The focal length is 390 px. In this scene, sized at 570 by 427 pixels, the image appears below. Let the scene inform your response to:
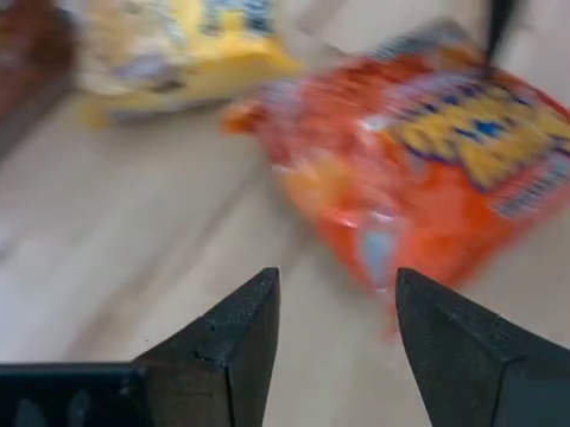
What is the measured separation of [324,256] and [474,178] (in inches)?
2.97

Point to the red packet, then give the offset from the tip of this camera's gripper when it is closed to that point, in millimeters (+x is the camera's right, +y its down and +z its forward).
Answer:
(442, 154), offset (52, -45, 53)

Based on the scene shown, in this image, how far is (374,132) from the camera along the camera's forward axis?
0.548 ft

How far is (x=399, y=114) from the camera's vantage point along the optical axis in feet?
0.557

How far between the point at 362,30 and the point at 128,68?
0.137 m

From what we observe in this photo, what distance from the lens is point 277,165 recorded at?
0.563ft

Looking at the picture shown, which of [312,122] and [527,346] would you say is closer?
[527,346]

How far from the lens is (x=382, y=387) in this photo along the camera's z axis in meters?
0.163

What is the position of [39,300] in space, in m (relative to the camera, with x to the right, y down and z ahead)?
(-0.117, 0.042, 0.188)

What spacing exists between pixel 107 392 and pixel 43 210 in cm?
20.1

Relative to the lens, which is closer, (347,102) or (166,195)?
(347,102)

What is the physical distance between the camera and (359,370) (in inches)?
6.56

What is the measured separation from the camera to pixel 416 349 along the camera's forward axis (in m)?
0.089

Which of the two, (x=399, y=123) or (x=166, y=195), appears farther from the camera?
(x=166, y=195)

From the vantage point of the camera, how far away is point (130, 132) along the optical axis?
21.8 centimetres

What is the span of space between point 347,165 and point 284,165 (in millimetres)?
28

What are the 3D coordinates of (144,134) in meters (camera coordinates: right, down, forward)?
(-0.078, -0.044, 0.217)

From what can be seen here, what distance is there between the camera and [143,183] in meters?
0.206
